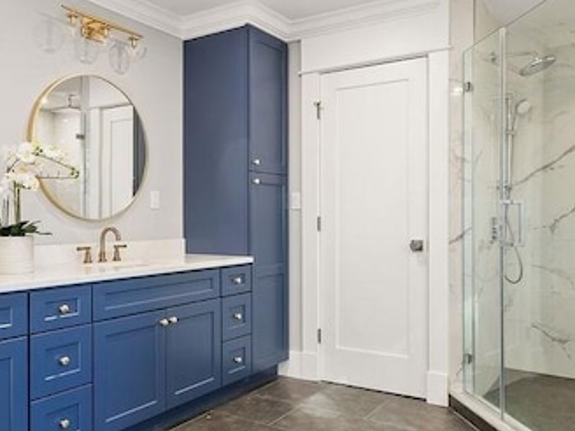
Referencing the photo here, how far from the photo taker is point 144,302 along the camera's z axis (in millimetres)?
2638

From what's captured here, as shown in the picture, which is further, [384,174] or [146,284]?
[384,174]

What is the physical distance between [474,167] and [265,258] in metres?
1.47

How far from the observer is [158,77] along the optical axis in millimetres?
3536

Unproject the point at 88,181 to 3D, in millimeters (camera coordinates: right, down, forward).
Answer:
(-1173, -198, 3054)

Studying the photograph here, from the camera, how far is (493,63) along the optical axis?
10.4ft

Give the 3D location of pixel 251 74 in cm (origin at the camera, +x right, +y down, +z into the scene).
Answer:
(-24, -93, 348)

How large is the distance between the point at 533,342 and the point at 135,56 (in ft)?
10.1

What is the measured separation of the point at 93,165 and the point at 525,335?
111 inches

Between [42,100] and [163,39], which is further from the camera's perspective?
[163,39]

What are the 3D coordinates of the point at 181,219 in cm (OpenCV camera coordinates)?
(-76, 3, 370)

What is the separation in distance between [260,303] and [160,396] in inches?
39.9

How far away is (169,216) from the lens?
3605mm

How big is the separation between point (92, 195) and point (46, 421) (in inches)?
53.1

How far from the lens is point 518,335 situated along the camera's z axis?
125 inches

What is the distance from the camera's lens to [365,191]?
3.52m

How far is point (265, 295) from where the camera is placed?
3584 millimetres

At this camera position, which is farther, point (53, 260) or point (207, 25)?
point (207, 25)

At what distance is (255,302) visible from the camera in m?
3.47

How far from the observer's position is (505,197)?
3.12 m

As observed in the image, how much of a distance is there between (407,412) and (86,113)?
8.45 feet
